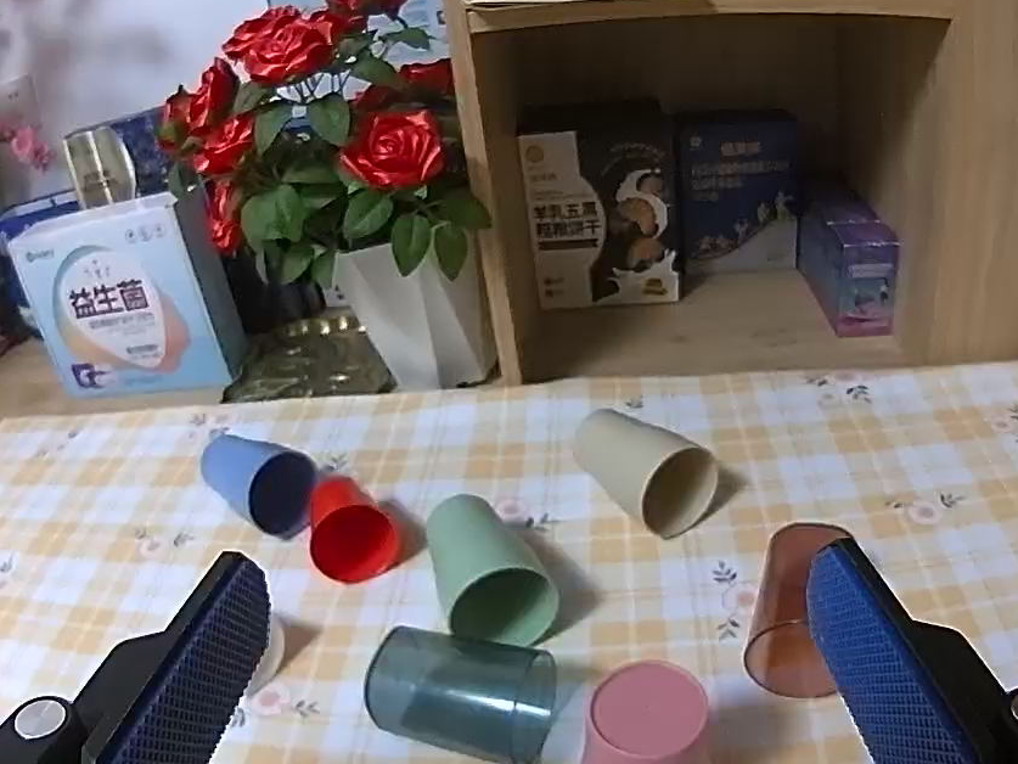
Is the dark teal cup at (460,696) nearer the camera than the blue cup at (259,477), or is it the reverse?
The dark teal cup is closer to the camera.
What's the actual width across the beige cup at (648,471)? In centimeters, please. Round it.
6 centimeters
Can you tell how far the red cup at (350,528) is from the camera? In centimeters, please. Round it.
Somewhere near 53 centimeters.
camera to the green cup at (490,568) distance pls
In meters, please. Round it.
Its depth is about 0.43 meters.
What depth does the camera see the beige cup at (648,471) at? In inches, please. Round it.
It's roughly 20 inches from the lens.
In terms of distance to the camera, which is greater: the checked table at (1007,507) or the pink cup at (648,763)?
The checked table, by depth.
